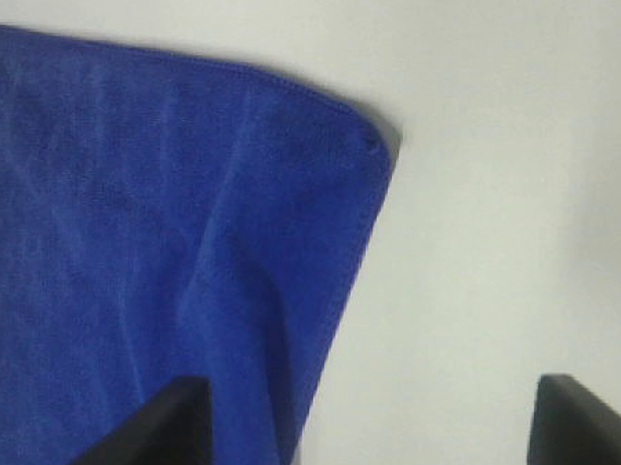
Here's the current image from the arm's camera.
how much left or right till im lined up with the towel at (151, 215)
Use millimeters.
left 91 millimeters
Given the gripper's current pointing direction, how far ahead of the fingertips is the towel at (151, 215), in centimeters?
about 18.5 centimeters
